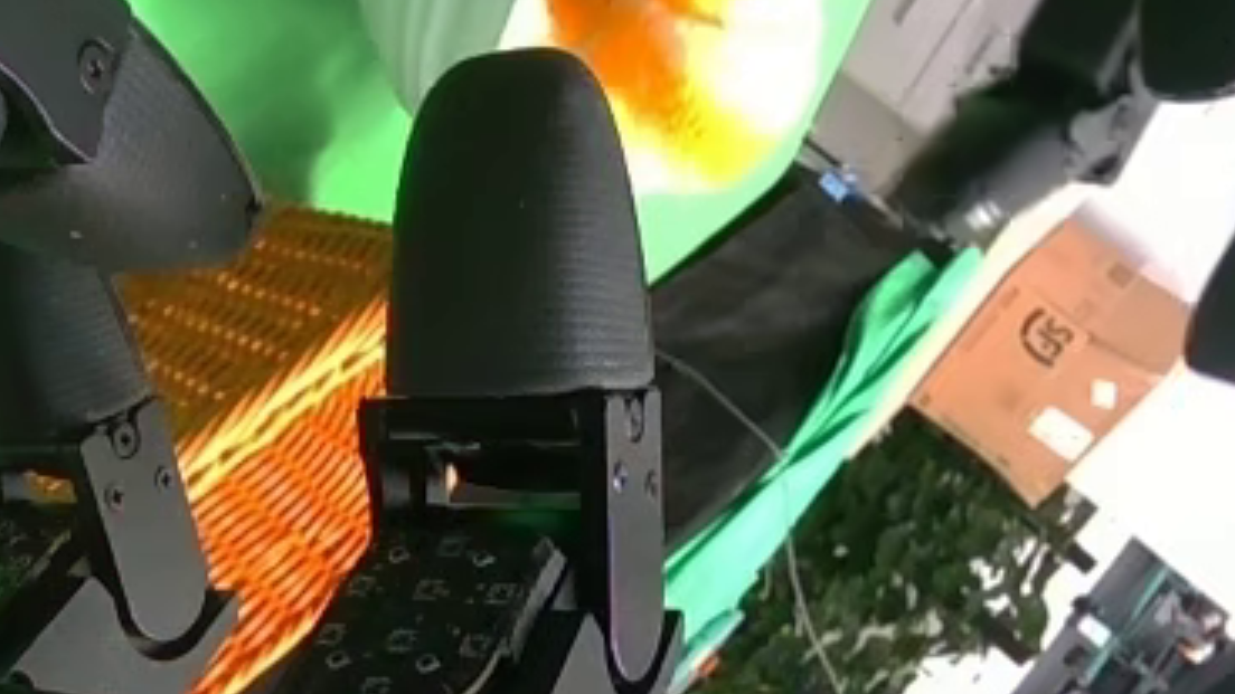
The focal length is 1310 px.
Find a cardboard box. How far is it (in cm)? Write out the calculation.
Position in the image: (1072, 333)
Edge pixels: (972, 448), (1140, 266)
Size in the image = sqrt((1140 - 972)^2 + (448 - 266)^2) = 248 px
Actual size ≈ 41.3 cm
Depth = focal length * actual size / size in the image = 1310 * 41.3 / 248 = 218.2 cm
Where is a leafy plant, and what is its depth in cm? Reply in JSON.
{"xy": [924, 564], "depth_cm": 404.9}
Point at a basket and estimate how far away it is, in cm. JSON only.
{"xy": [260, 347], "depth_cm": 37.2}
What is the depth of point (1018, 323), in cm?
220.2
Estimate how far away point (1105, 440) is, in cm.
221.5
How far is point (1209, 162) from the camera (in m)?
2.131
